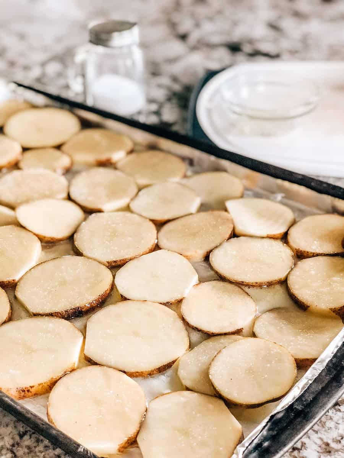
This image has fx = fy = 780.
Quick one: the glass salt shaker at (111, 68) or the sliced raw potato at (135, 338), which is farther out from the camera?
The glass salt shaker.
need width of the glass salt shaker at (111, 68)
7 cm.
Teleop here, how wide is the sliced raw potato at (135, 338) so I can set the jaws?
6 cm.
